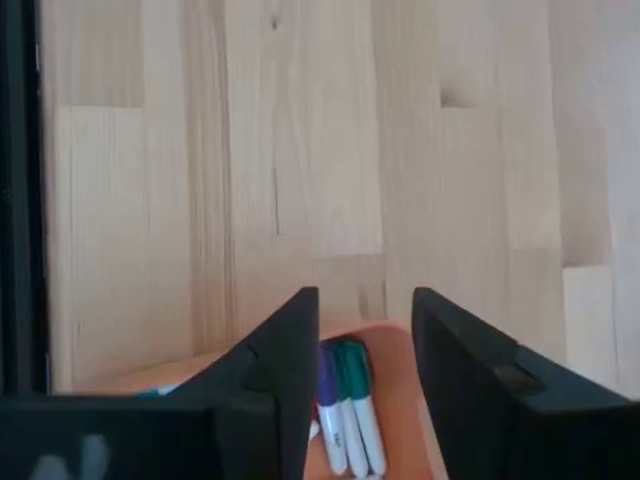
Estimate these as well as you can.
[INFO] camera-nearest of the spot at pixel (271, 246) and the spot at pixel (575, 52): the spot at pixel (271, 246)
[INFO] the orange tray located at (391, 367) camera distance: 24.6 centimeters
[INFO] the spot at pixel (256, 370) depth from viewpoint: 6.6 centimeters
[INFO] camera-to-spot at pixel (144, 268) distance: 24.4 centimeters
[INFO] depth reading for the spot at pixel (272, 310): 26.1 centimeters
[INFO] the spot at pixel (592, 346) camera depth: 32.0 centimeters
